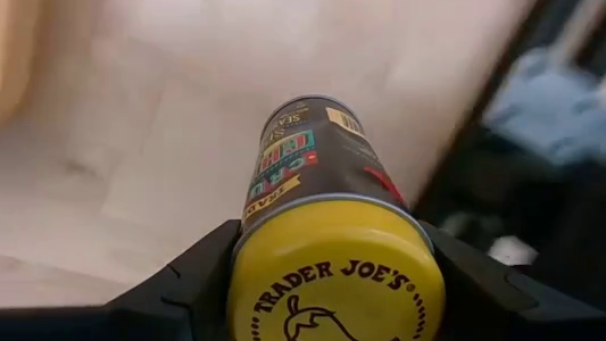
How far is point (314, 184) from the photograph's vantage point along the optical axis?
0.08 m

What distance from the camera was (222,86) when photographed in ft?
0.74

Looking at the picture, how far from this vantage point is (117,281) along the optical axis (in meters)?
0.26

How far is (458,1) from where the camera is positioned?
9.48 inches

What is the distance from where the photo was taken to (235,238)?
90 millimetres

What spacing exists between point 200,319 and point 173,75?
0.600ft

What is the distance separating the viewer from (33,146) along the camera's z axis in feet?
0.69

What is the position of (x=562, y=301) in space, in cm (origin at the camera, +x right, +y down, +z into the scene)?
(4.3, 2.2, 6.2)

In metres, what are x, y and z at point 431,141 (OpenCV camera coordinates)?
(0.094, -0.021, 0.273)

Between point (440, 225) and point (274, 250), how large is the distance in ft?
0.79

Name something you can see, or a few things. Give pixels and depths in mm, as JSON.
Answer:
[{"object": "yellow lid", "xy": [333, 294], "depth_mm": 73}]

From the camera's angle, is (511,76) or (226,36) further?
(511,76)

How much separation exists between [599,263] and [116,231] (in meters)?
0.26

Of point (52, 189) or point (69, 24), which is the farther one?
point (52, 189)

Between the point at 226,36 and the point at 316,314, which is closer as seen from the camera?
the point at 316,314

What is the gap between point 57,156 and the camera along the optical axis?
0.22m

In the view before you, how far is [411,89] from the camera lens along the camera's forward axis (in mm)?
255
